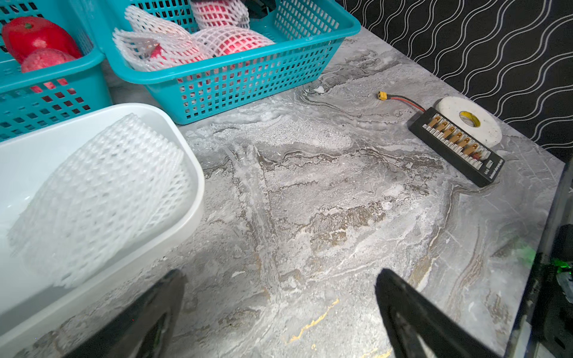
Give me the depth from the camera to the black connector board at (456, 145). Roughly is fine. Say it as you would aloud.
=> thirty-four centimetres
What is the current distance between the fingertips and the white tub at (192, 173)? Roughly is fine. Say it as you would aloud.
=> fifteen centimetres
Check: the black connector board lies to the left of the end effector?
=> no
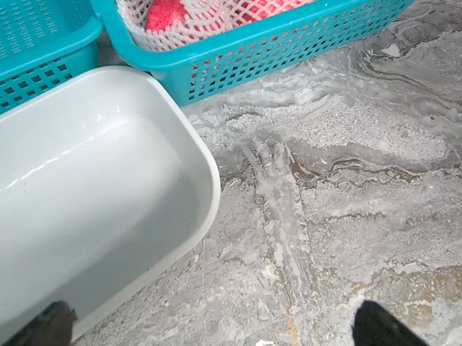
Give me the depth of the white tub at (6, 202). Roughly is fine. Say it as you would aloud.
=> twenty-six centimetres
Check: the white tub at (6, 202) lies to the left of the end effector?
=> yes
